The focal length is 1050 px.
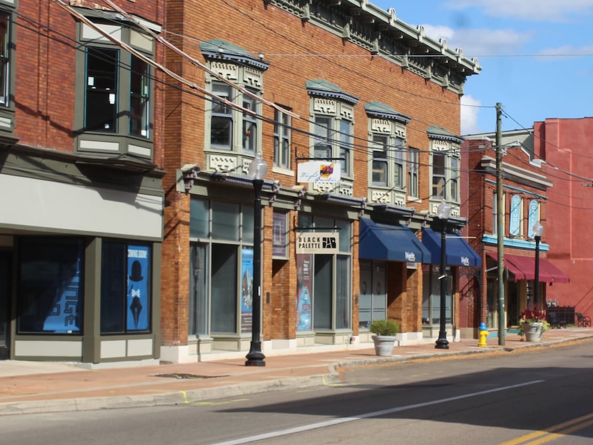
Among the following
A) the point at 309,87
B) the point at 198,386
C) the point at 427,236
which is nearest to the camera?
the point at 198,386

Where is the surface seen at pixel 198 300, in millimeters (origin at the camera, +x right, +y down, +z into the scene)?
(-2569, 2054, 27956)

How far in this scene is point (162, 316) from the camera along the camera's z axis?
26735 mm

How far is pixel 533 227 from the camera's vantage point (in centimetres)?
5204

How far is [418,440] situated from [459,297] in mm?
32257

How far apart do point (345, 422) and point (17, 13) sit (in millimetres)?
12028

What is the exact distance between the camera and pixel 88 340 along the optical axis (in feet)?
78.9

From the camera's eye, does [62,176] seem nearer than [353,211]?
Yes

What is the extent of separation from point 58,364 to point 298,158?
10.8m

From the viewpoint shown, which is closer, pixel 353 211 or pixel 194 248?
pixel 194 248

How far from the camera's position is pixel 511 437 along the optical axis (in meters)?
12.8

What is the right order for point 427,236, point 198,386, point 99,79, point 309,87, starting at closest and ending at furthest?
1. point 198,386
2. point 99,79
3. point 309,87
4. point 427,236

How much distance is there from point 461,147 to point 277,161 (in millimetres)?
16629

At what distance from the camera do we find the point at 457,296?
4406cm

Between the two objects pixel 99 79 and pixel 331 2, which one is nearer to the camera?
pixel 99 79

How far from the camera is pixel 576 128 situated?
66090 millimetres

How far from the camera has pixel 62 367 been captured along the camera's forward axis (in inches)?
931

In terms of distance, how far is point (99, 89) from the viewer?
24.3m

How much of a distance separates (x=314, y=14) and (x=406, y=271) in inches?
422

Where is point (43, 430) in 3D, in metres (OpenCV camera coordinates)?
(-3.38, 2.79, 14.35)

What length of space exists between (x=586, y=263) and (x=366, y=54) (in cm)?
3107

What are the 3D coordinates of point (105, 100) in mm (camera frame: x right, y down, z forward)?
(-4383, -2815, 24411)

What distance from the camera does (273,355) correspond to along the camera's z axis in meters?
29.7
